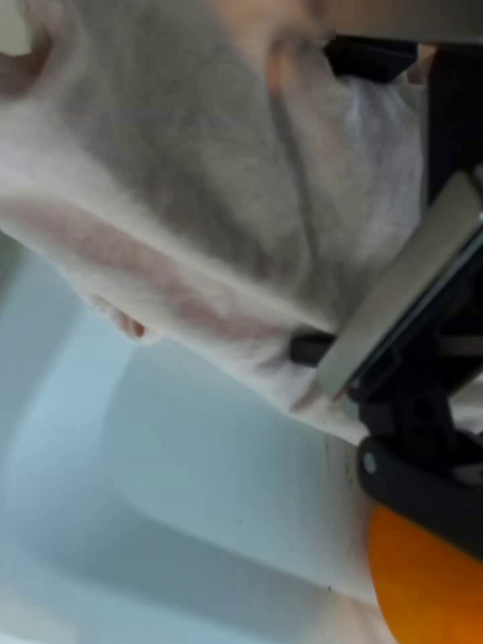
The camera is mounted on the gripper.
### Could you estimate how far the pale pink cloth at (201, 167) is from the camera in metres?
0.127

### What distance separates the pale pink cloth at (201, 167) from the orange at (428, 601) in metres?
0.138

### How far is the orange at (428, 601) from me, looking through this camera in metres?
0.143

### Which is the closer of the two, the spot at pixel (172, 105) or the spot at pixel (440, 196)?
spot at pixel (440, 196)

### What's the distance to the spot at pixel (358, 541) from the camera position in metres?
0.177

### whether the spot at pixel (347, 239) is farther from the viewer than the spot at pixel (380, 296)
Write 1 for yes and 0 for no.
1

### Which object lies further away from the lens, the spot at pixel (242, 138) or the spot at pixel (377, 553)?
spot at pixel (377, 553)

